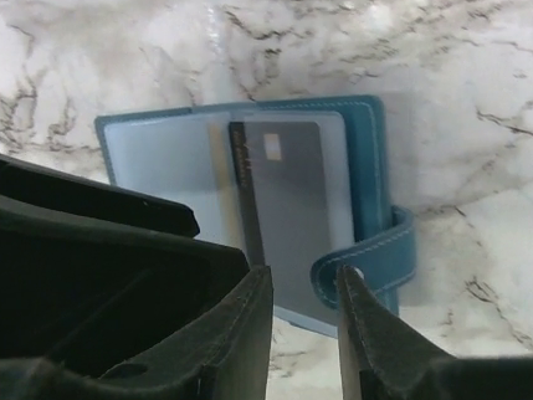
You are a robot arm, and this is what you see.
how much further forward from the jaw tips to the small blue card holder seen at 384,252
18 millimeters
If I wanted my jaws lined up with the small blue card holder seen at 384,252, how far would I slide sideways?
a) left 28 millimeters
b) right 28 millimeters
b
